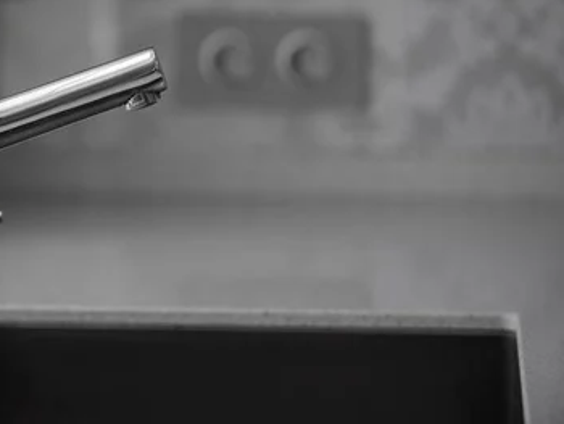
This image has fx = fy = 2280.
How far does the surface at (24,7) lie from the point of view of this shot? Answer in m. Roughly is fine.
2.05 m
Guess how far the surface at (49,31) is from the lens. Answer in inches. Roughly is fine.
81 in
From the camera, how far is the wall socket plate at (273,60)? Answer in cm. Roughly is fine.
201 cm
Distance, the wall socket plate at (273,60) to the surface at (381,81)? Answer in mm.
101 mm
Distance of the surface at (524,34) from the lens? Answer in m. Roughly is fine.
2.03 m
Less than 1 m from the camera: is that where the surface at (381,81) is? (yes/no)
No
